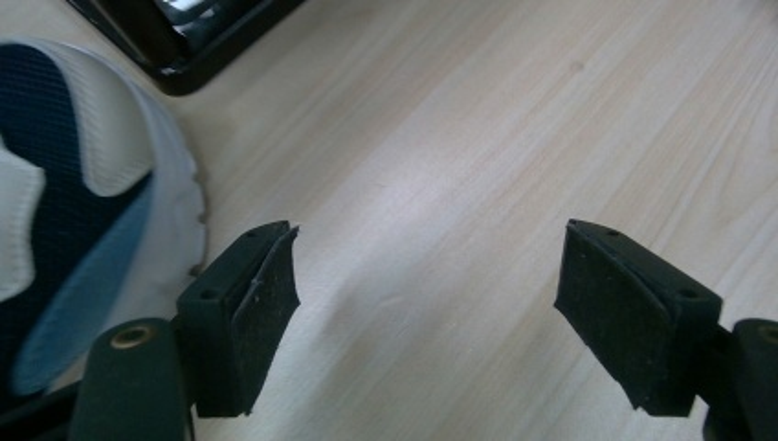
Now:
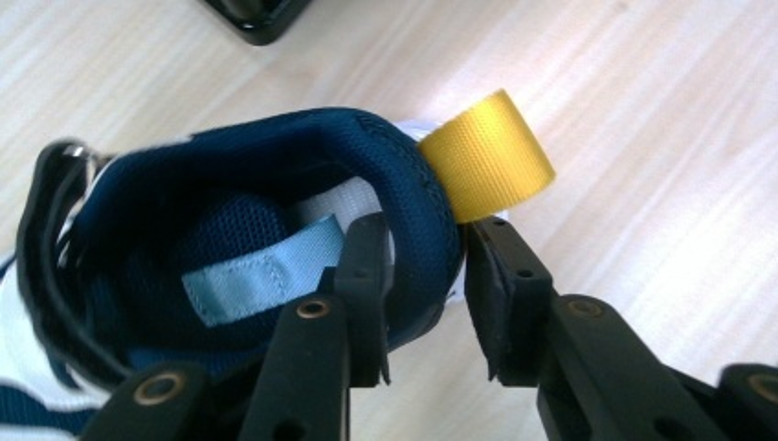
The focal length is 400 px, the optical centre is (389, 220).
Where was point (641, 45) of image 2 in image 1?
[603, 103]
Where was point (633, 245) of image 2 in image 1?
hidden
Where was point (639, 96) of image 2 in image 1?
[608, 156]
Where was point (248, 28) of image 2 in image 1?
[163, 74]
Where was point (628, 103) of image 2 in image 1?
[596, 164]
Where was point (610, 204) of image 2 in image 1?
hidden
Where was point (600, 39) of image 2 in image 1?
[558, 97]
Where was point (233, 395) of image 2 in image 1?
on the gripper
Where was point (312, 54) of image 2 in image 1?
[236, 106]
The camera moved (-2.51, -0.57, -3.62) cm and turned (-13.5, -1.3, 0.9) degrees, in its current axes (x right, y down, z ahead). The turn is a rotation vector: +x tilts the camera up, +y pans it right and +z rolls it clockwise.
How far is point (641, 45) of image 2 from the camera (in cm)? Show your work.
Same point in image 1: (603, 103)
Lens distortion: small
Without the rotation = (603, 103) rotated by (13.5, 1.3, -0.9) degrees = (636, -16)
Parallax in y = -16 - 45 = -61 px
Pixels from centre = -16 - 220 = -236 px
Depth = (focal length * move down - pixels from centre * move ahead) / parallax = (400 * (-0.57) - (-236) * (-3.62)) / (-61) = (-228 - 854.32) / (-61) = -1082.32 / (-61) = 17.7 cm
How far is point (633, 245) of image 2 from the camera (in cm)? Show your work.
Same point in image 1: hidden, so can't triangulate
Estimated depth ≈ 17.8 cm
